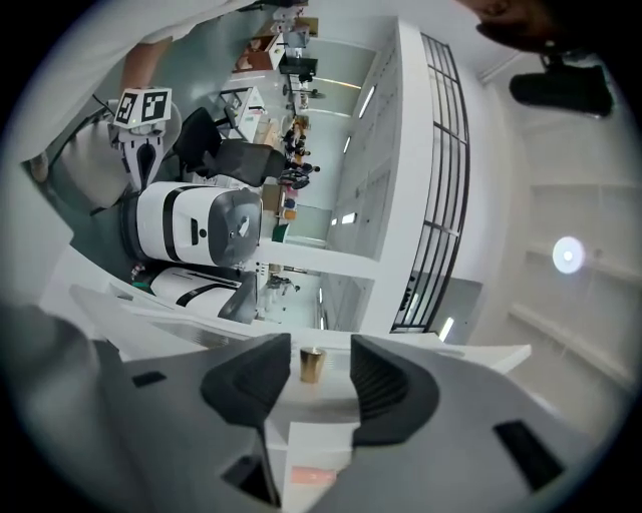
| the point at [331, 207] z distance from camera | 6.41 meters |
| point-to-point distance the point at [366, 200]–the point at [412, 272] | 1.67 meters |
| viewer distance to the point at [326, 161] | 5.72 meters |
| less depth (the point at [366, 200] vs the point at [302, 151]) | the point at [366, 200] |
| the point at [326, 161] / the point at [444, 151] distance | 5.09 meters |
| the point at [444, 151] depth | 1.58 meters |
